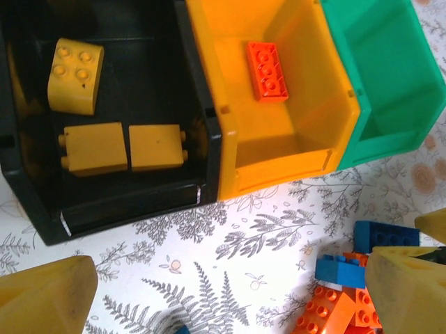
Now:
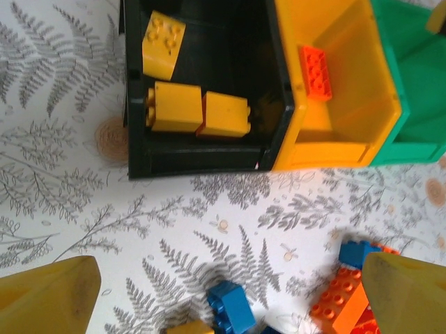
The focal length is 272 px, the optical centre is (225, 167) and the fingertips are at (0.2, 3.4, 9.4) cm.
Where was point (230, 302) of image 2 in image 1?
out of view
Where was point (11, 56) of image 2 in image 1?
out of view
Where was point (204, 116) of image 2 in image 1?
[129, 155]
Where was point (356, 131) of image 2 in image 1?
[318, 133]
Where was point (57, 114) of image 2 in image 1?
out of view
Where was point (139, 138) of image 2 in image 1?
[37, 206]
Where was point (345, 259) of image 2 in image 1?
[322, 275]
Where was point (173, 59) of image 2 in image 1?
[89, 91]
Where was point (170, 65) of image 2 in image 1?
[87, 98]
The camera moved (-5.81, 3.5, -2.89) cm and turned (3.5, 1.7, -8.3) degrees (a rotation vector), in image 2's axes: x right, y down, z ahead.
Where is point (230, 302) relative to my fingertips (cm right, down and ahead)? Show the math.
In image 1: out of view, so can't triangulate
Depth ≈ 20.1 cm
Right of the camera = (x − centre x) × depth ÷ focal length = (230 − 225) × 20.1 ÷ 272 = 0.4 cm
Down from the camera = (y − centre y) × depth ÷ focal length = (302 − 167) × 20.1 ÷ 272 = 10.0 cm
From the fingertips = (right, down, depth) − fingertips = (0.4, 10.0, 20.1) − (0.2, 3.4, 9.4) = (0.2, 6.6, 10.7) cm
Between the fingers? no
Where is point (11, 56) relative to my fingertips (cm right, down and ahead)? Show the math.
In image 1: out of view, so can't triangulate
Depth ≈ 21.2 cm
Right of the camera ≈ -16.9 cm
Down from the camera ≈ -8.7 cm
From the fingertips = (right, down, depth) − fingertips = (-16.9, -8.7, 21.2) − (0.2, 3.4, 9.4) = (-17.1, -12.1, 11.8) cm
Between the fingers? no
